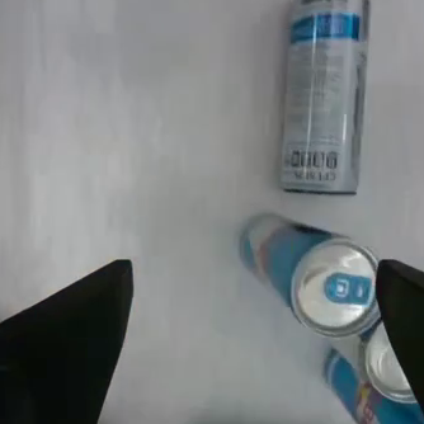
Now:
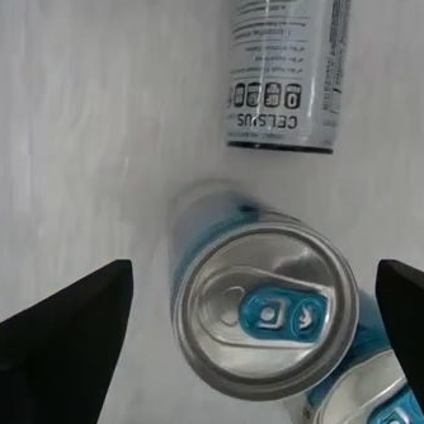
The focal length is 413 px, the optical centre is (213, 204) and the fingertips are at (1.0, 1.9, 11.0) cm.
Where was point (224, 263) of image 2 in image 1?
[315, 262]
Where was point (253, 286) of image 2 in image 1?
[331, 274]
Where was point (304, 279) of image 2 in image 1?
[358, 270]
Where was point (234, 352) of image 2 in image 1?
[322, 311]
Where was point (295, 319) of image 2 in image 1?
[354, 291]
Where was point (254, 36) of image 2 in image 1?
[304, 121]
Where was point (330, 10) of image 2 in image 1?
[353, 106]
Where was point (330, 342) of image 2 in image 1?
[373, 304]
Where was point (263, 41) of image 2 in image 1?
[310, 125]
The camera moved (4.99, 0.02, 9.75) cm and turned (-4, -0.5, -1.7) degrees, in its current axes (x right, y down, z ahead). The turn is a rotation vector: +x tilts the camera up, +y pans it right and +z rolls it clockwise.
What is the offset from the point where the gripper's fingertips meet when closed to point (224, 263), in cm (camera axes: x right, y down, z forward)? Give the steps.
Match in image 1: (315, 262)
Lens distortion: small
Corrected for the turn = (315, 262) rotated by (4, 0.5, 1.7) degrees = (317, 236)
Disparity in x = 317 - 224 = 93 px
Pixels from centre = 317 - 213 = 104 px
Depth = (focal length * move right - pixels from centre * move ahead) / disparity = (413 * 4.99 - 104 * 9.75) / 93 = (2060.87 - 1014) / 93 = 1046.87 / 93 = 11.3 cm
Right of the camera = (x - centre x) * depth / focal length = (224 - 213) * 11.3 / 413 = 0.3 cm
Down from the camera = (y - centre y) * depth / focal length = (263 - 204) * 11.3 / 413 = 1.6 cm
From the fingertips = (right, down, depth) - fingertips = (0.3, 1.6, 11.3) - (1.0, 1.9, 11.0) = (-0.7, -0.3, 0.3) cm
Between the fingers? yes
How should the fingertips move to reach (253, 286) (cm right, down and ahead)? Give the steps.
Match in image 1: (331, 274)
Lens distortion: small
Corrected for the turn = (331, 274) rotated by (4, 0.5, 1.7) degrees = (332, 248)
Disparity in x = 332 - 253 = 79 px
Pixels from centre = 332 - 213 = 119 px
Depth = (focal length * move right - pixels from centre * move ahead) / disparity = (413 * 4.99 - 119 * 9.75) / 79 = (2060.87 - 1160.25) / 79 = 900.62 / 79 = 11.4 cm
Right of the camera = (x - centre x) * depth / focal length = (253 - 213) * 11.4 / 413 = 1.1 cm
Down from the camera = (y - centre y) * depth / focal length = (286 - 204) * 11.4 / 413 = 2.3 cm
From the fingertips = (right, down, depth) - fingertips = (1.1, 2.3, 11.4) - (1.0, 1.9, 11.0) = (0.1, 0.4, 0.4) cm
Between the fingers? yes
